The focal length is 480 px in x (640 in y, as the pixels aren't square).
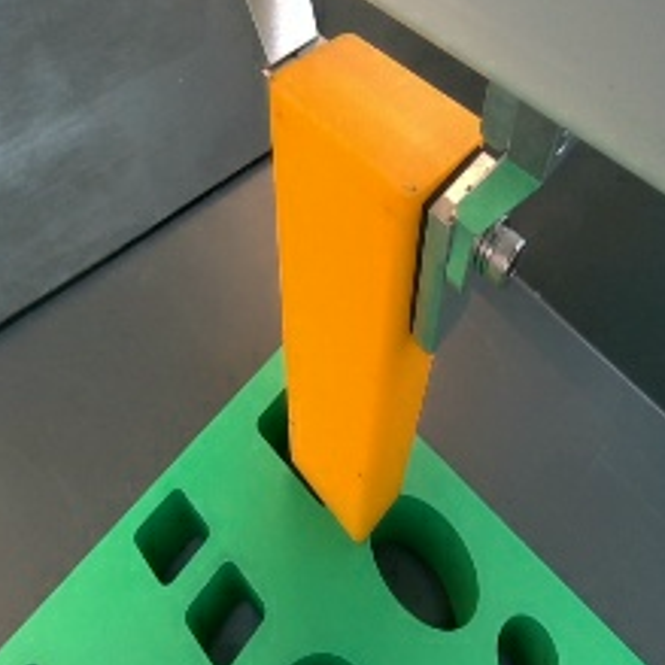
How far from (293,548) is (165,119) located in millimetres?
292

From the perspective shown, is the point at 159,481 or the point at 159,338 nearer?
the point at 159,481

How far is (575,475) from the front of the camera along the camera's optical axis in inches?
11.41

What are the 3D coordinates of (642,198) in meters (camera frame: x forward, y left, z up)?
(0.283, -0.188, 0.061)

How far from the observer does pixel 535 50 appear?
2.89 inches

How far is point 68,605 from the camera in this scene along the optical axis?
206mm

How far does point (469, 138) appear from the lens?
111mm

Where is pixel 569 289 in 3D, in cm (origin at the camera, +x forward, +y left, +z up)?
(33.6, -17.0, 2.3)

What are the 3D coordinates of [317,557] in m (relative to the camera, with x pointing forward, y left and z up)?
(0.217, 0.007, -0.078)

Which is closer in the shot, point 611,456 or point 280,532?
point 280,532

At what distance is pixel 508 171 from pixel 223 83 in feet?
1.197

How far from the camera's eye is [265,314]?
346 mm

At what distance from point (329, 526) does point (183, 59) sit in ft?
1.051

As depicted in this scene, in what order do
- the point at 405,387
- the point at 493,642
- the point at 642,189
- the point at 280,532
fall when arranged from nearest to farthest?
the point at 405,387 < the point at 493,642 < the point at 280,532 < the point at 642,189

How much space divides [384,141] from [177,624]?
0.177 metres

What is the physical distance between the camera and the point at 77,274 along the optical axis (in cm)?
35.8

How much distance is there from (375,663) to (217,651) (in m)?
0.089

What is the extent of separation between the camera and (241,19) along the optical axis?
1.388 feet

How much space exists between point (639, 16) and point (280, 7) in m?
0.088

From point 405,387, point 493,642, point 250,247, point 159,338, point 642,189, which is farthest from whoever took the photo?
point 250,247

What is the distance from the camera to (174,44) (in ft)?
1.294

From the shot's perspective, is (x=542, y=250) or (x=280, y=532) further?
(x=542, y=250)

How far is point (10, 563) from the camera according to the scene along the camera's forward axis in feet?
0.857
